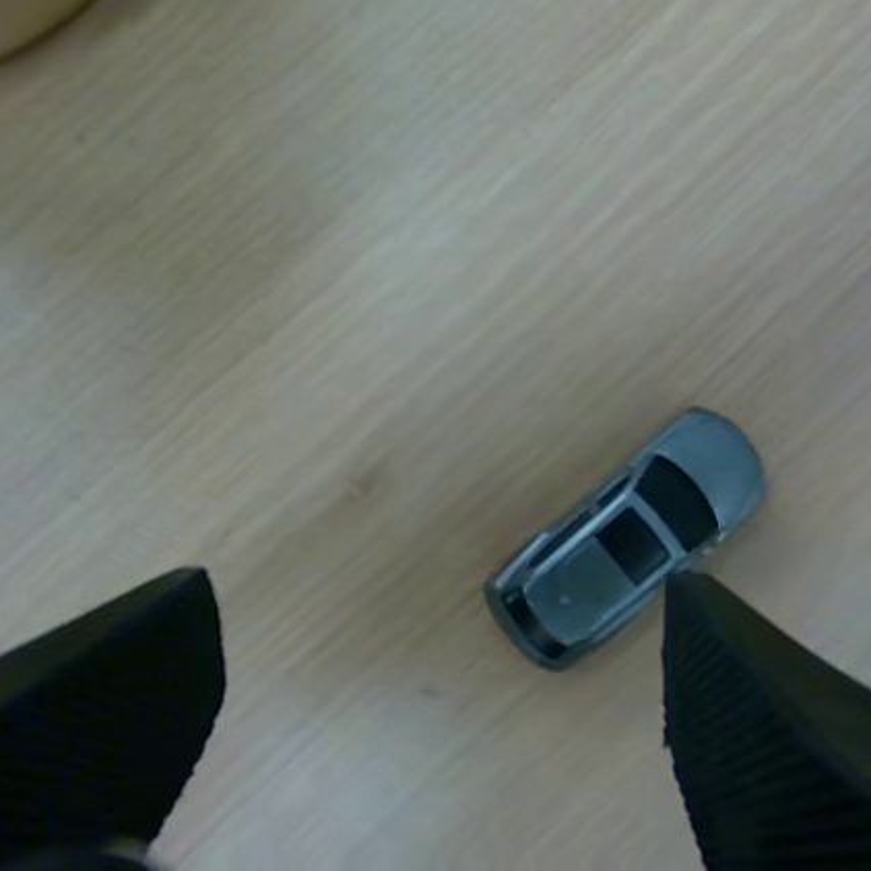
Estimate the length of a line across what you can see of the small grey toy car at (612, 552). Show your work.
Real size ≈ 6.6 cm
Opposite edges: (513, 638), (746, 437)
Size in pixels = sqrt((746 - 513)^2 + (638 - 437)^2) = 308 px
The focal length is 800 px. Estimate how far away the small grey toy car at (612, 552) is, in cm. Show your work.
Distance from the camera = focal length * real size / size in pixels = 800 * 6.6 / 308 = 17.1 cm
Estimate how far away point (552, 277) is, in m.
0.195
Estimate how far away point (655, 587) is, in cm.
16.3
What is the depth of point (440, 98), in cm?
20.2
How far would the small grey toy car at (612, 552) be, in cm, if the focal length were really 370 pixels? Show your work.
Distance from the camera = focal length * real size / size in pixels = 370 * 6.6 / 308 = 7.9 cm
